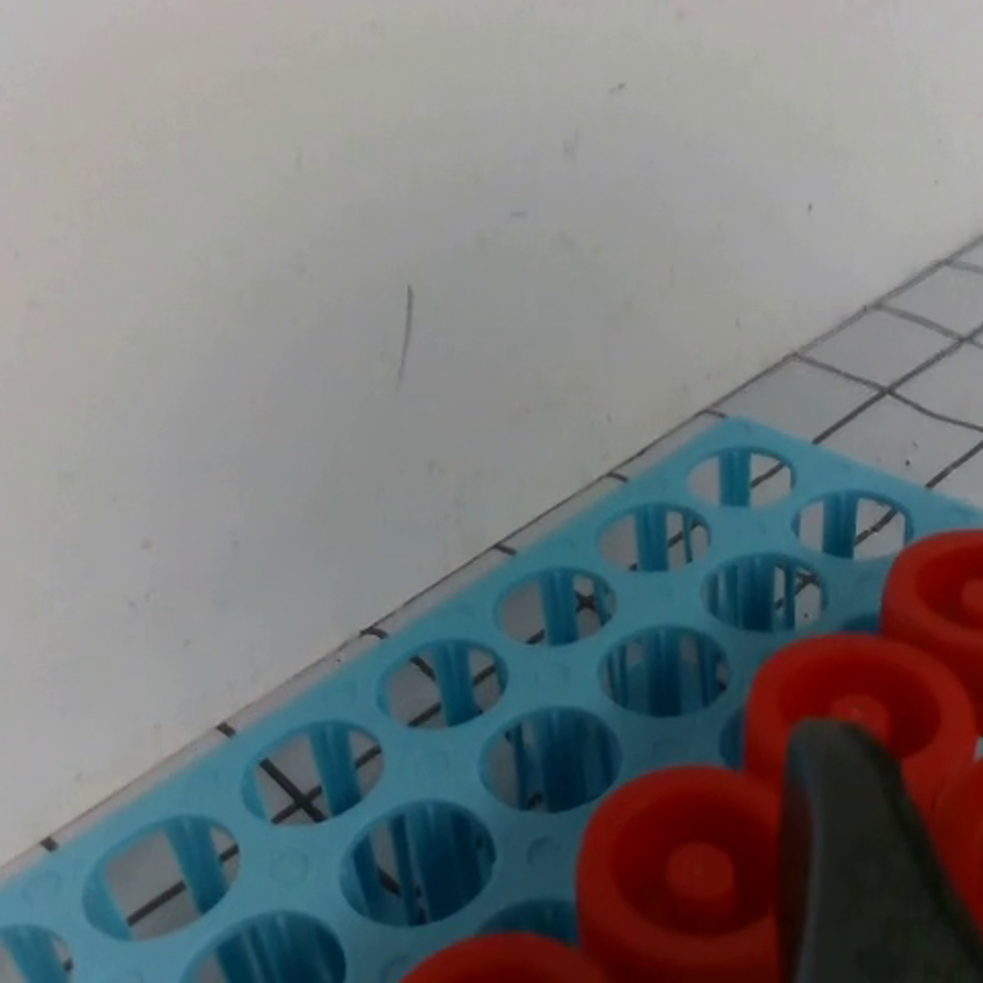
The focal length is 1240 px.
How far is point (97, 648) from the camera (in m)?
0.296
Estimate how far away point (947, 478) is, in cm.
37.9
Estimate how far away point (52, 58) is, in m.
0.237
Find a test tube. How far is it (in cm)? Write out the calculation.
Pixel: (877, 685)
Endpoints: (748, 698), (976, 736)
Size in pixels = √((976 − 748)² + (736 − 698)²) = 231 px
Real size ≈ 2.8 cm
Distance from the camera = focal length × real size / size in pixels = 1240 × 2.8 / 231 = 15.0 cm
